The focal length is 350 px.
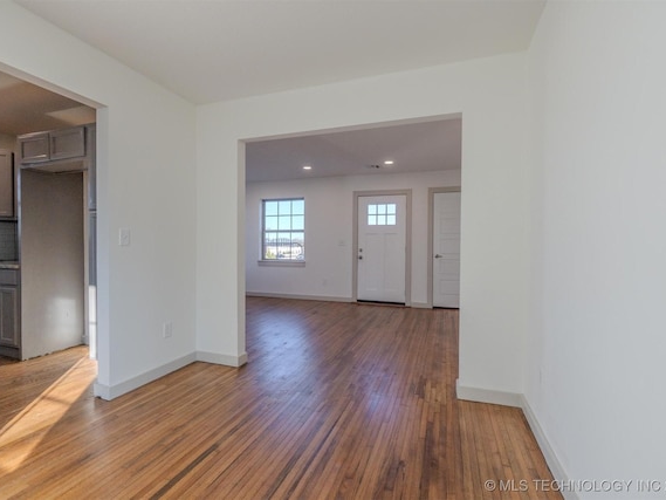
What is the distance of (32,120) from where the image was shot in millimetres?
3488

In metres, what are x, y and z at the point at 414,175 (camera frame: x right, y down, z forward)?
(1.46, -1.34, 6.23)

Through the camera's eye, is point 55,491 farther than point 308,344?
No

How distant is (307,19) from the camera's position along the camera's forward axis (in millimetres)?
2009

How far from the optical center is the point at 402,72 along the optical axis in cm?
263

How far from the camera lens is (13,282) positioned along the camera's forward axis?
319 centimetres

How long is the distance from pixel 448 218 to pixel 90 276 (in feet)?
17.2

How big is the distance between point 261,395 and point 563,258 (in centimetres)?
214

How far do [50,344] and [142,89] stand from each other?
2.67m

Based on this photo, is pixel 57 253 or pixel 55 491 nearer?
pixel 55 491

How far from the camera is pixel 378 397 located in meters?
2.56

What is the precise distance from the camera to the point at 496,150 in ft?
8.02

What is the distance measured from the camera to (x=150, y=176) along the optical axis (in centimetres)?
277

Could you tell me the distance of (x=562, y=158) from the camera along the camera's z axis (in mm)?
1668

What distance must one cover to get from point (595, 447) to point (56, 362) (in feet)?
13.2

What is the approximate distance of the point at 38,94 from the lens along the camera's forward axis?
287cm

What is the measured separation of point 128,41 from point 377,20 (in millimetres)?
1613

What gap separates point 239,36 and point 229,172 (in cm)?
124

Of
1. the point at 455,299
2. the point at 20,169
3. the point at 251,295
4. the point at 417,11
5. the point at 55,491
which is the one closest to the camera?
the point at 55,491

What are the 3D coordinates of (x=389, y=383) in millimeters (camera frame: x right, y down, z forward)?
(454, 1088, 2823)

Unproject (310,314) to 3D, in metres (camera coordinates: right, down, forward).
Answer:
(-0.36, 1.04, 5.55)

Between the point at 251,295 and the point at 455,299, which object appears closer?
the point at 455,299

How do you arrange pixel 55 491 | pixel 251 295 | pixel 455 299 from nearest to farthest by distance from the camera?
pixel 55 491 < pixel 455 299 < pixel 251 295
